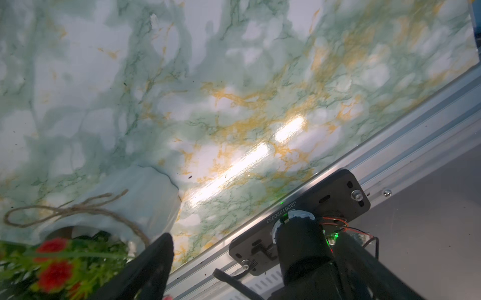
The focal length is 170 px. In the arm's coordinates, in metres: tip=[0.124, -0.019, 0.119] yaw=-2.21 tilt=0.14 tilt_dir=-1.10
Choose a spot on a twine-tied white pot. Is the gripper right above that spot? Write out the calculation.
Twine-tied white pot: at (124, 202)
Going straight down, the gripper lands at: (244, 158)
Error right in the image: about -0.108 m
Error up in the image: about -0.013 m
Image right, in the arm's axes = (cos(yaw), sin(yaw)) = (cos(-2.21), sin(-2.21)) = (-0.597, -0.803)
Image up, in the arm's axes = (-sin(yaw), cos(yaw)) = (0.803, -0.597)
Move = error right * image right + error up * image up = -0.108 * (-0.597, -0.803) + (-0.013) * (0.803, -0.597) = (0.054, 0.094) m
New position = tip + move = (0.124, -0.019) + (0.054, 0.094) = (0.178, 0.075) m
Distance to move = sqrt(0.054^2 + 0.094^2) = 0.108 m
Lined up (within 0.02 m)? 0.108 >= 0.02, so no
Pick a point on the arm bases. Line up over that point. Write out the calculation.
Arm bases: at (299, 249)
Going straight down, the gripper lands at: (244, 158)
Error right in the image: about 0.058 m
Error up in the image: about -0.084 m
Image right, in the arm's axes = (cos(yaw), sin(yaw)) = (cos(-2.21), sin(-2.21)) = (-0.597, -0.803)
Image up, in the arm's axes = (-sin(yaw), cos(yaw)) = (0.803, -0.597)
Move = error right * image right + error up * image up = 0.058 * (-0.597, -0.803) + (-0.084) * (0.803, -0.597) = (-0.102, 0.004) m
New position = tip + move = (0.124, -0.019) + (-0.102, 0.004) = (0.022, -0.015) m
Distance to move = sqrt((-0.102)^2 + 0.004^2) = 0.102 m
Lined up before the move (within 0.02 m)? 0.102 >= 0.02, so no
